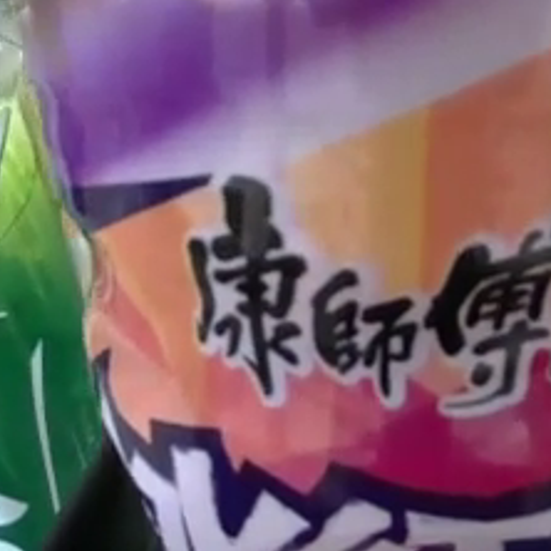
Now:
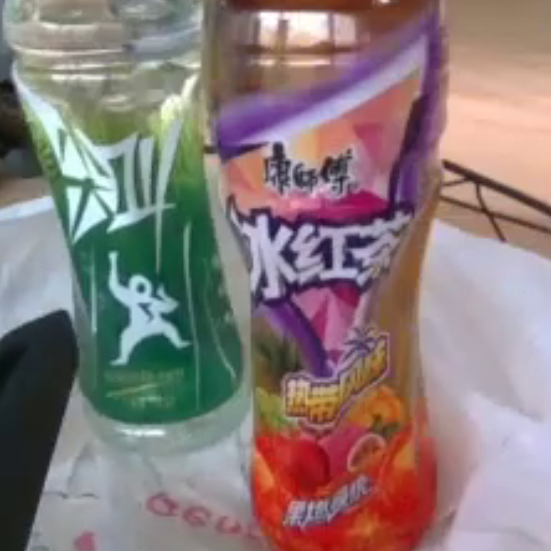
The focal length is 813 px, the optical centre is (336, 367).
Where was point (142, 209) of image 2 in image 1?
out of view
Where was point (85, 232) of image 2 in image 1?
out of view
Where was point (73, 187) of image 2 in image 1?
out of view
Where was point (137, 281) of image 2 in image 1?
out of view
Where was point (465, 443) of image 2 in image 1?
out of view
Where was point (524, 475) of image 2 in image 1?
out of view
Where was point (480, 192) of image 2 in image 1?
hidden
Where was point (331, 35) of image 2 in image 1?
out of view
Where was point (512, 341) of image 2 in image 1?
out of view
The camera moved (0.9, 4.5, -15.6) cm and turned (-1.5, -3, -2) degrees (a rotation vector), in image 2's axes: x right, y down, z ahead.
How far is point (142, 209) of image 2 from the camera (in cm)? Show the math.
Same point in image 1: out of view, so can't triangulate
Depth by eye: about 29.2 cm
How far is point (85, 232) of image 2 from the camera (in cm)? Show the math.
Same point in image 1: out of view, so can't triangulate
Depth by eye: about 29.9 cm
